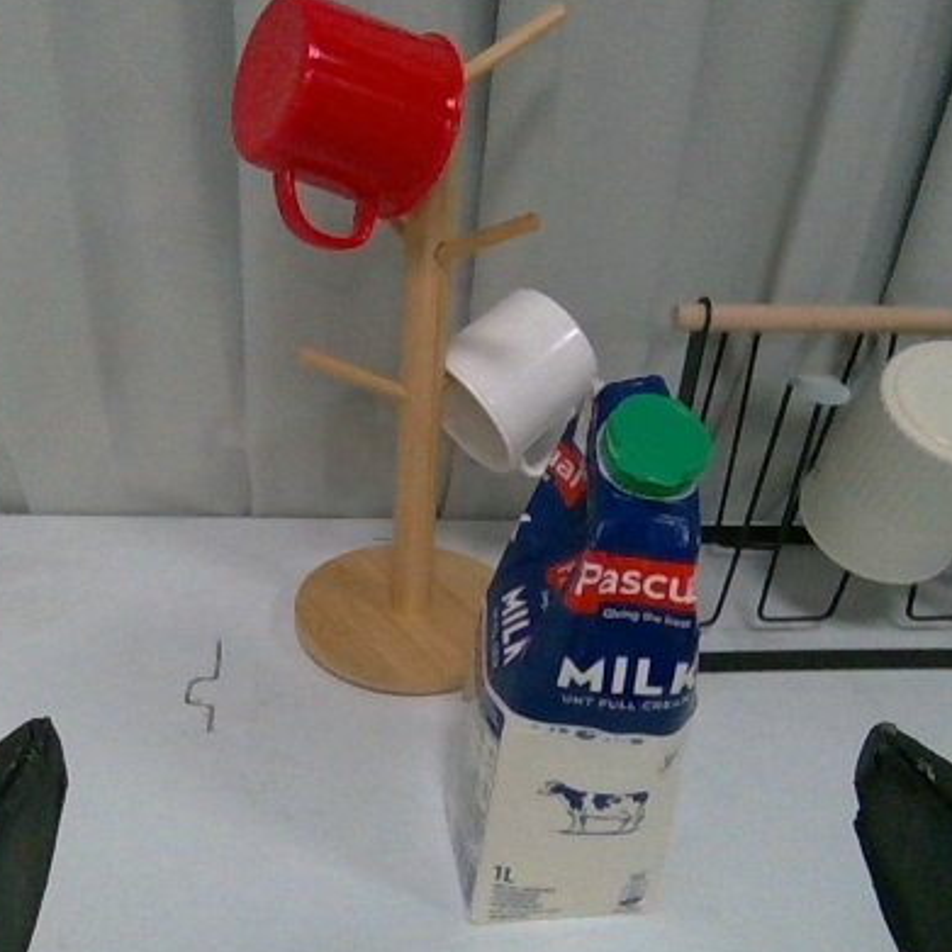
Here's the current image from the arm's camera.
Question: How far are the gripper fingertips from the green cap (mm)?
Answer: The green cap is 202 mm away.

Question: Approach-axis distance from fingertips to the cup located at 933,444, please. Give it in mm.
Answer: Approximately 303 mm.

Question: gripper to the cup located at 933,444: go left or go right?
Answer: right

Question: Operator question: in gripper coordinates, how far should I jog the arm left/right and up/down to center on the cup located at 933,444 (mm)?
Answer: You'd move 244 mm to the right and 110 mm down.

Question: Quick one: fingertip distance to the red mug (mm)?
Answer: 310 mm.

